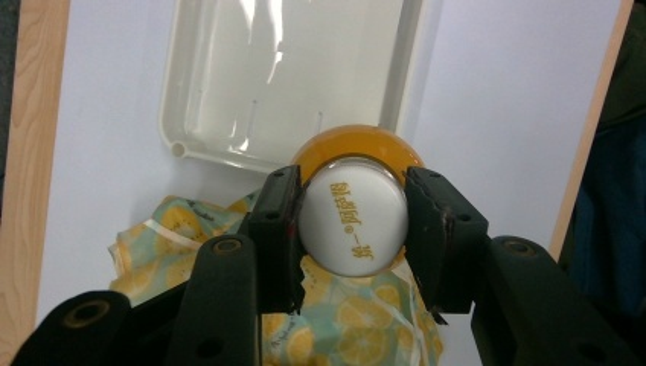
Q1. Depth estimate for the cap at (x=351, y=218), please. (in centimeters)
A1. 9.4 cm.

Q2. How much depth separates point (x=307, y=223) from point (x=121, y=173)? (in centimeters)
A2. 24.4 cm.

Q3. Would you say point (x=619, y=162) or point (x=398, y=296) is farther from the camera?
A3. Point (x=619, y=162).

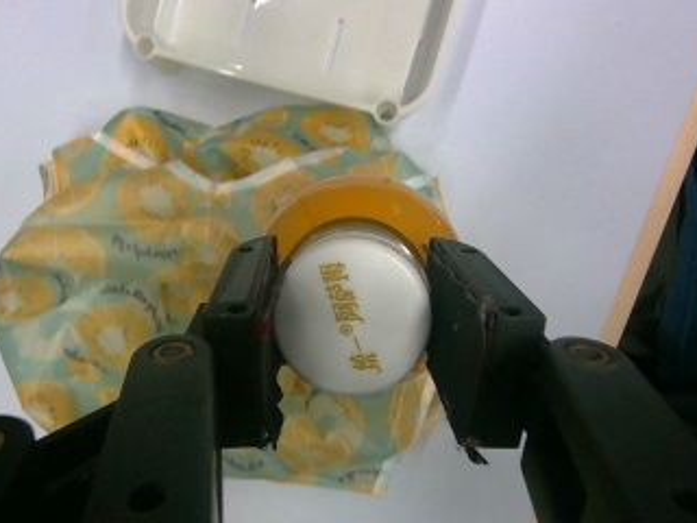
Q4. Depth estimate for point (x=188, y=197), please. (in centimeters)
A4. 25.7 cm.

Q5. Would you say point (x=576, y=395) or point (x=338, y=297) is farther from the camera?
A5. Point (x=338, y=297).

